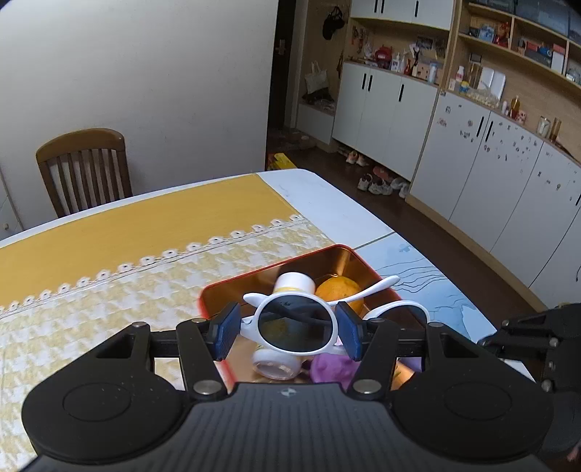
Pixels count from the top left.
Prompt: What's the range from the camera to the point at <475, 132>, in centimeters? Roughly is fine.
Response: 136 cm

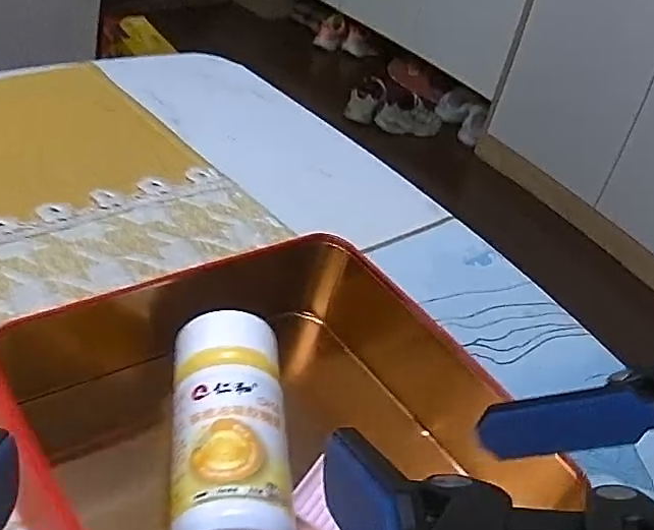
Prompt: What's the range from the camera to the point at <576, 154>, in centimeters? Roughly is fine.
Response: 202 cm

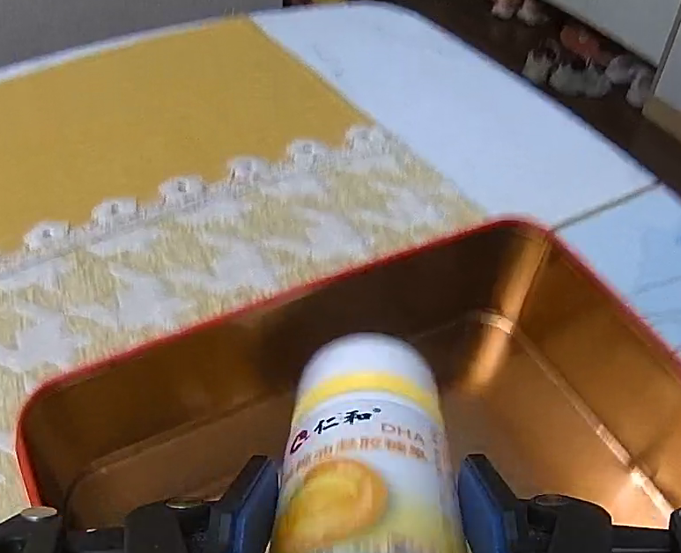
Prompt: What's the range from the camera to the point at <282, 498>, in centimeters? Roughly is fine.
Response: 13 cm

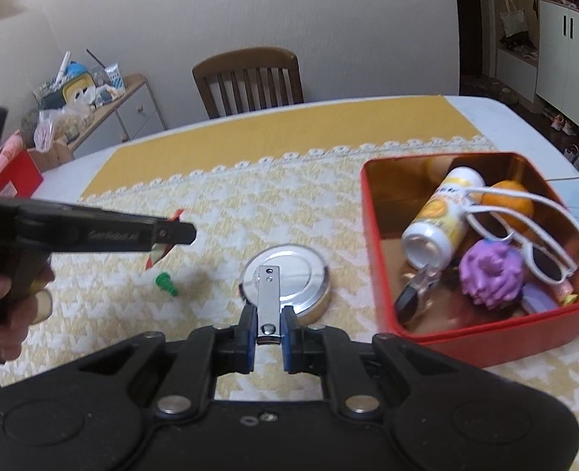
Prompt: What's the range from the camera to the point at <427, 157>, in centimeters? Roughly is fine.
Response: 28 cm

